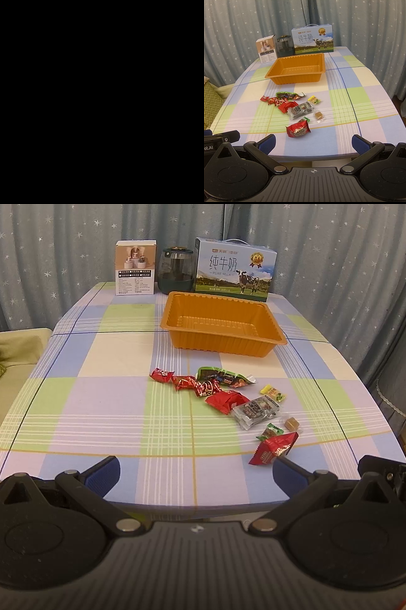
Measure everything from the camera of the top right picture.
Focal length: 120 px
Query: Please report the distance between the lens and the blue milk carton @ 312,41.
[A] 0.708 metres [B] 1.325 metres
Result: [A] 0.708 metres
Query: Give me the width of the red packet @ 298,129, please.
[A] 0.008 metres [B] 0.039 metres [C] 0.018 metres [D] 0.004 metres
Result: [B] 0.039 metres
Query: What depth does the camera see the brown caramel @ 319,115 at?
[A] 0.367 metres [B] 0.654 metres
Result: [A] 0.367 metres
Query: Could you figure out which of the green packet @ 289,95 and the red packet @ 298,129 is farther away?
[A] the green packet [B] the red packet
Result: [A] the green packet
